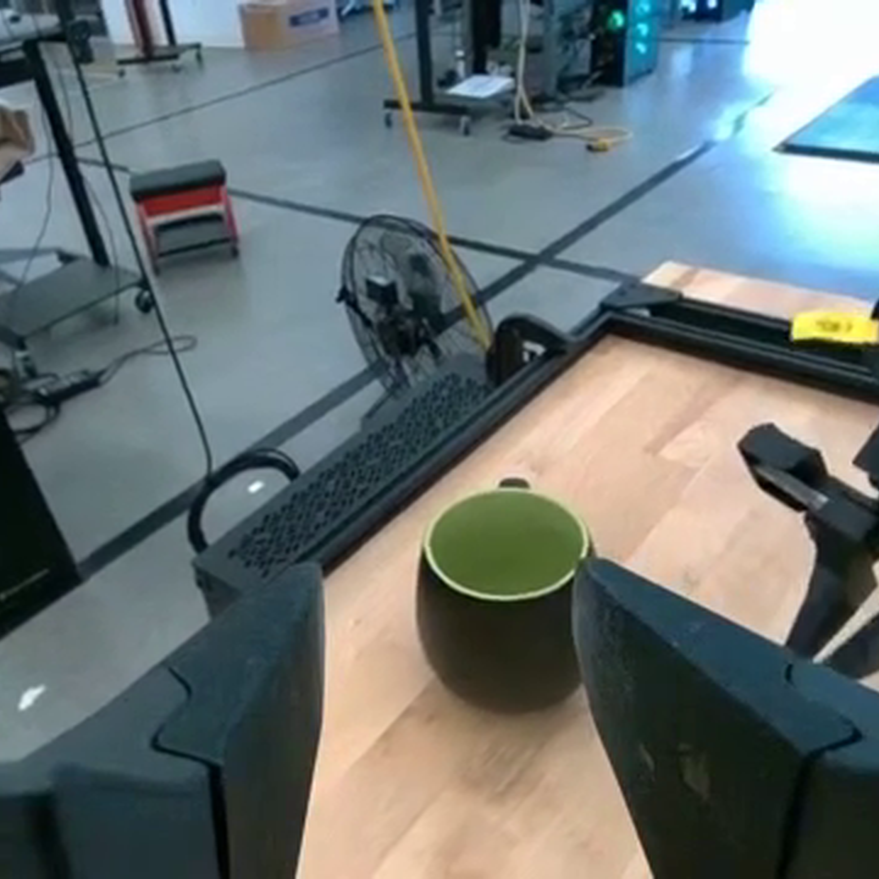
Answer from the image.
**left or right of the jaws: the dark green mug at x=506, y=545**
Right.

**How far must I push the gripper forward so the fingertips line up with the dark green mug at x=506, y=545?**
303 millimetres.

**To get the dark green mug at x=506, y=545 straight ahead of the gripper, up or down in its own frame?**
Down.

